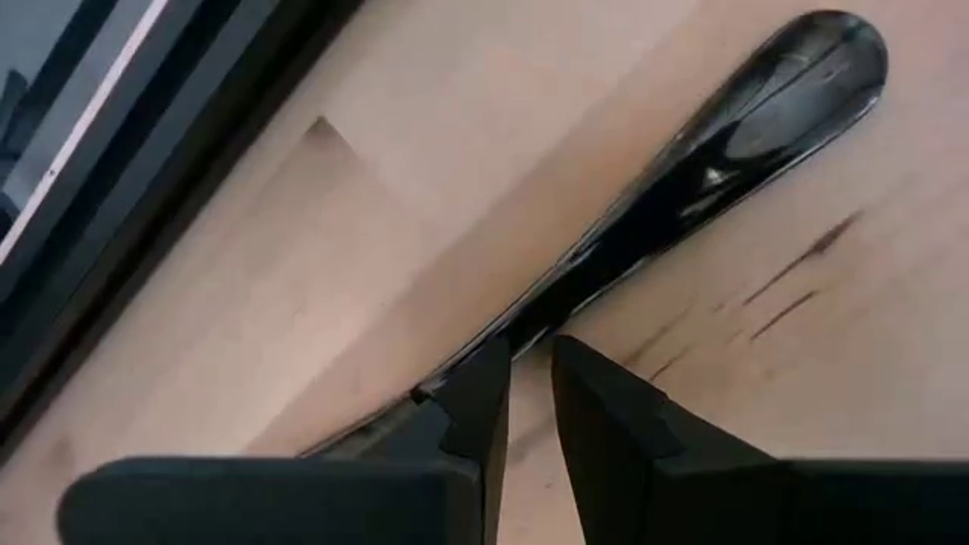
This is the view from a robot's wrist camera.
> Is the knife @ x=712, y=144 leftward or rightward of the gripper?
right
